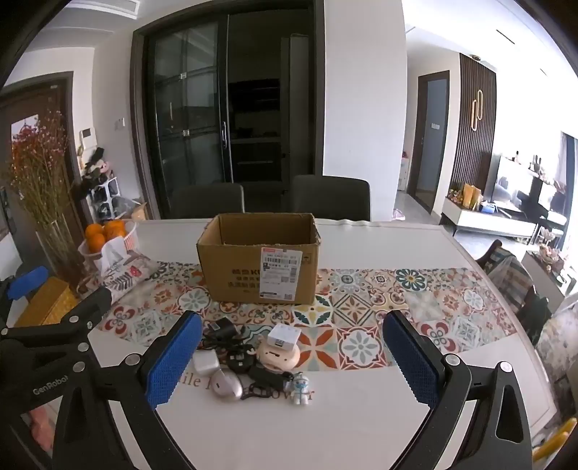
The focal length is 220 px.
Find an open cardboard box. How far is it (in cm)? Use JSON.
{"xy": [258, 257], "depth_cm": 40.9}
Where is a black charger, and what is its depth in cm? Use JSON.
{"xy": [225, 328], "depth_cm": 37.8}
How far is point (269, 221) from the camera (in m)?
0.529
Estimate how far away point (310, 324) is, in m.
0.438
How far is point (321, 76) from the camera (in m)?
1.158
